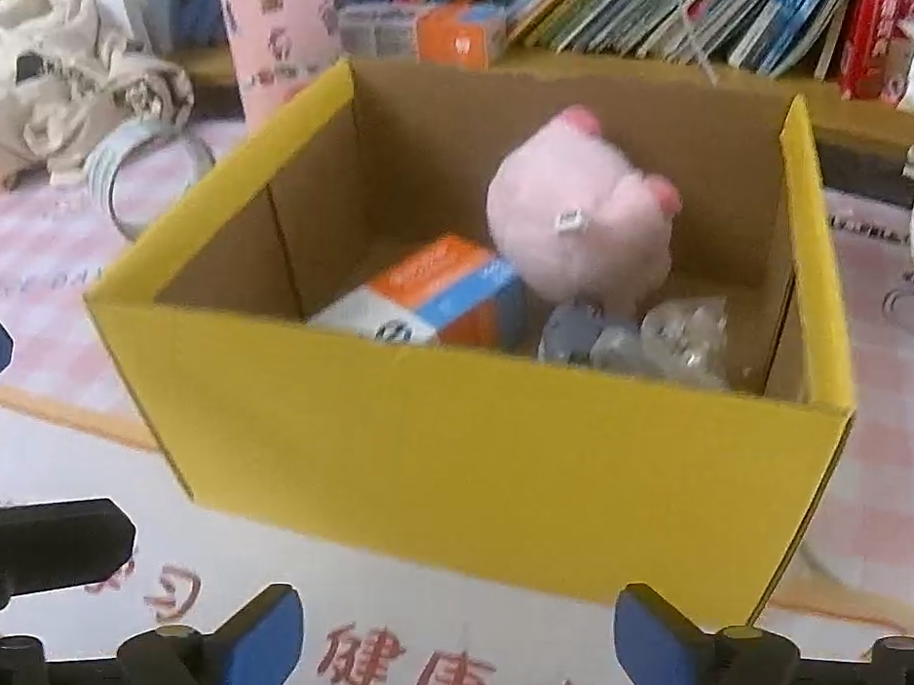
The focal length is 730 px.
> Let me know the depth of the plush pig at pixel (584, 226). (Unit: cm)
about 27.2 cm
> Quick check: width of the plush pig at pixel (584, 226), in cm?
about 9.1 cm
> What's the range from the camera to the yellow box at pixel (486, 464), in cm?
about 21.8 cm
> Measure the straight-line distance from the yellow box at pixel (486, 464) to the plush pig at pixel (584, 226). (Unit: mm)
about 112 mm
